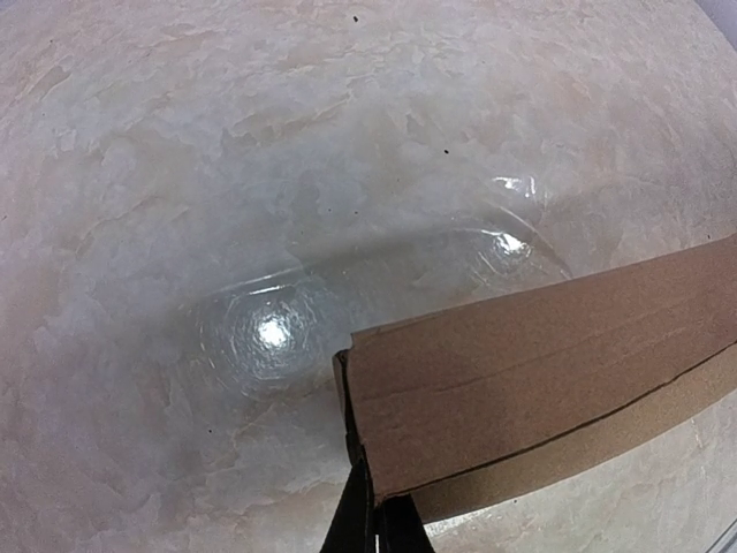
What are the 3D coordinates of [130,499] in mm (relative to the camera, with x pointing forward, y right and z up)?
(162, -123, -114)

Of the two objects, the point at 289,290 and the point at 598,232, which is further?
the point at 598,232

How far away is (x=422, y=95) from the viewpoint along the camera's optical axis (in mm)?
238

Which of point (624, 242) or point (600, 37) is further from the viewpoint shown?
point (600, 37)

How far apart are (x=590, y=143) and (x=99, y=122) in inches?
13.08

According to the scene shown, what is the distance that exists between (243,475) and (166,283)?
104 mm

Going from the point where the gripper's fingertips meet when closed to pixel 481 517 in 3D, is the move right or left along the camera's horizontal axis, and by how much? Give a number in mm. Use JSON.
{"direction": "right", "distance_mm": 55}

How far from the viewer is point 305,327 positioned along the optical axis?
19.5cm

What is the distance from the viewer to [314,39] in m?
0.24

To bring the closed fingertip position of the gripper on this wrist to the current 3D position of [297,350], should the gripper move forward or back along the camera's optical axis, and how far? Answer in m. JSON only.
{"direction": "forward", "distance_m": 0.097}

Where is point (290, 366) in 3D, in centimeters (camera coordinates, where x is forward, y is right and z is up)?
(18.9, -3.8, -4.3)

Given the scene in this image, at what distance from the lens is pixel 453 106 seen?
0.779ft

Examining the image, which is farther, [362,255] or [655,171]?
[655,171]

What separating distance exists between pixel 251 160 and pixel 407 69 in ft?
0.39

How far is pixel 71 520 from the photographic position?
0.15 metres

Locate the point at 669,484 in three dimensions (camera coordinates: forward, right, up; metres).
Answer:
(0.185, 0.190, -0.131)

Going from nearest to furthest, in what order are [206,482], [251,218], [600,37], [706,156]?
[206,482] → [251,218] → [706,156] → [600,37]

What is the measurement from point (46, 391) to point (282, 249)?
16.0 cm

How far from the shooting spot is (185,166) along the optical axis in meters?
0.21

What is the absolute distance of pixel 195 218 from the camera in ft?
0.67

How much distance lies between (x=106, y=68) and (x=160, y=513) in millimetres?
293

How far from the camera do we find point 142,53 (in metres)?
0.23

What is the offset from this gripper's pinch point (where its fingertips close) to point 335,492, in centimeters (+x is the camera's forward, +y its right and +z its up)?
(8.1, -1.7, -5.2)

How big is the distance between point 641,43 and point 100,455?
53.5 cm

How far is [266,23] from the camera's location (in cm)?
24.5

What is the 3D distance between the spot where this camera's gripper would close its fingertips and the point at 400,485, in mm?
23

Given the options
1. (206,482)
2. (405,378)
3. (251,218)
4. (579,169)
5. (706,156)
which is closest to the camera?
(405,378)
